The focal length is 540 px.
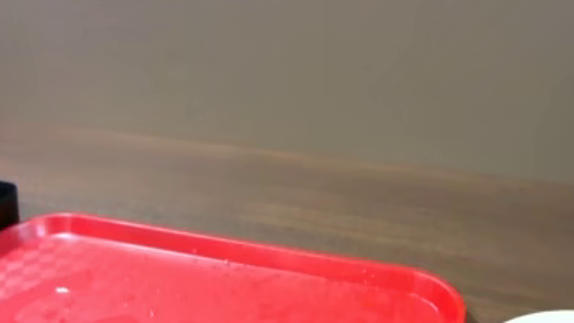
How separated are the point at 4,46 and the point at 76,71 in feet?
0.391

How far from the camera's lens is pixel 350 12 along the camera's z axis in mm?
591

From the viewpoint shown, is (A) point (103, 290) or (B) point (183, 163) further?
(B) point (183, 163)

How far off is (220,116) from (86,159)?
169 millimetres

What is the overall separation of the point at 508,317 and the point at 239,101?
0.435 metres

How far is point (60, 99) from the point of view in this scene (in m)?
0.810

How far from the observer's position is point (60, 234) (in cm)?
51.1

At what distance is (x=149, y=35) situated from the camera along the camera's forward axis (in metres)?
0.706

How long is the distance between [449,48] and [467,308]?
0.976ft

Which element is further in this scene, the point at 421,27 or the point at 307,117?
the point at 307,117

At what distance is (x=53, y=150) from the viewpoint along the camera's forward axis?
718 millimetres

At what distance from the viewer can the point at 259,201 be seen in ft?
1.836

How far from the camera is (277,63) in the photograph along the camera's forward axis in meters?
0.651

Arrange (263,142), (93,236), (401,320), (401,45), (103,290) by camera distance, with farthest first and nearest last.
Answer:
(263,142)
(401,45)
(93,236)
(103,290)
(401,320)

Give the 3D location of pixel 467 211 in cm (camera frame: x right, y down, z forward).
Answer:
(18.1, 5.0, 51.7)

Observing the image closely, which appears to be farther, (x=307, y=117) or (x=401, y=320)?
(x=307, y=117)

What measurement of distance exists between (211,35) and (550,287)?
1.560 feet

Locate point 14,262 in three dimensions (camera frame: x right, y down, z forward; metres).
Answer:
(-0.225, 0.085, 0.474)

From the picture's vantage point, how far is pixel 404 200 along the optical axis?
0.547 m

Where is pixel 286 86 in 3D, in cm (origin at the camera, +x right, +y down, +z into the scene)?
(0.1, -9.1, 65.9)

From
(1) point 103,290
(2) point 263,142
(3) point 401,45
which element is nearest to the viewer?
(1) point 103,290

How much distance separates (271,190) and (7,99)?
0.490 meters

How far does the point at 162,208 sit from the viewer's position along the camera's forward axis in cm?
55.5
